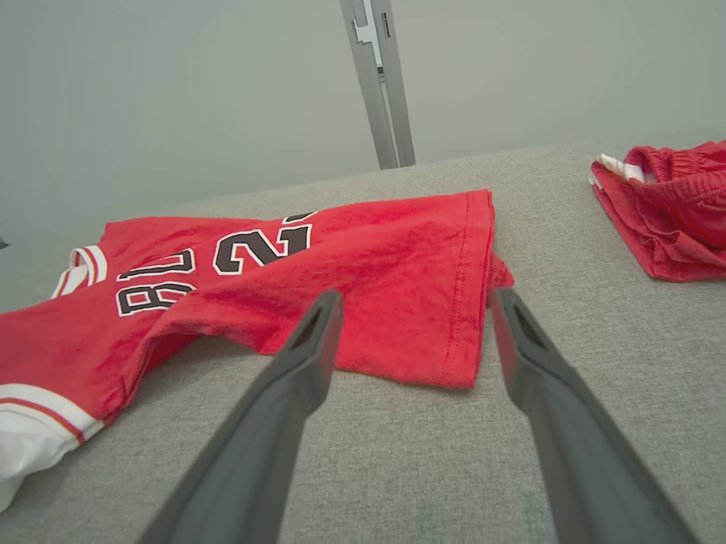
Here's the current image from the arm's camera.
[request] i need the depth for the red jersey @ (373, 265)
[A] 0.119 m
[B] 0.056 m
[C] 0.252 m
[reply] [C] 0.252 m
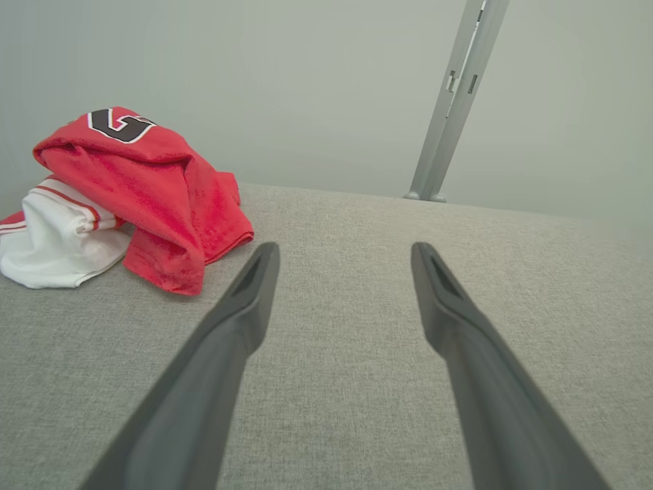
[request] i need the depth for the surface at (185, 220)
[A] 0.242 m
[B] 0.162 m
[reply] [A] 0.242 m
